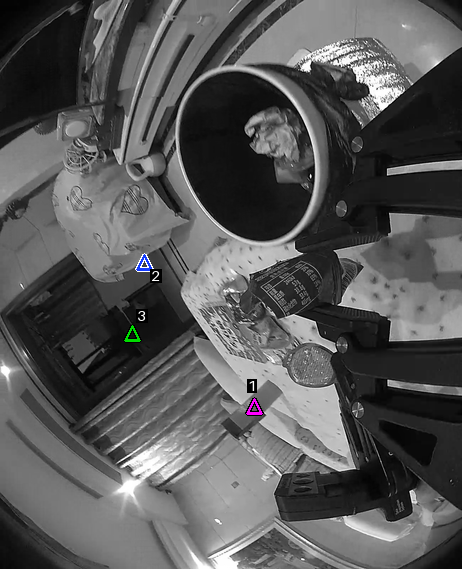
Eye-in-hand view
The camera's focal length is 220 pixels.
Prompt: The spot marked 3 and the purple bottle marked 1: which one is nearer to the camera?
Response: The purple bottle marked 1

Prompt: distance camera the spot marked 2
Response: About 339.0 cm

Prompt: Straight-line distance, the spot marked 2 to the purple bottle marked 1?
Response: About 337.6 cm

